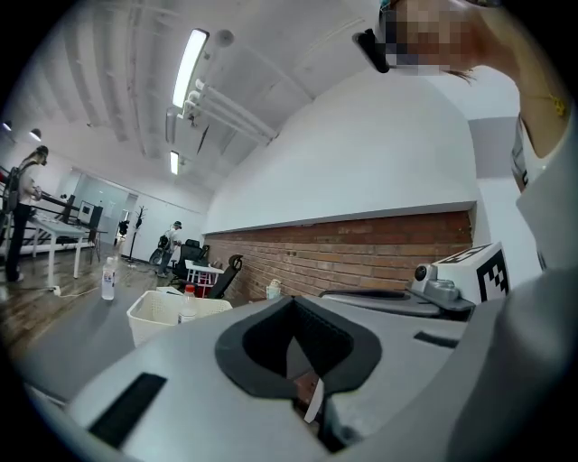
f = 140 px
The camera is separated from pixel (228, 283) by 117.9 centimeters.
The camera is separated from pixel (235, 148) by 257.7 centimeters.
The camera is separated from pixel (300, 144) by 125.0 centimeters.
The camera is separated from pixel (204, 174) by 377.3 centimeters.
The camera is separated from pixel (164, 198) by 366.3 centimeters.
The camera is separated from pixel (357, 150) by 74.7 centimeters.
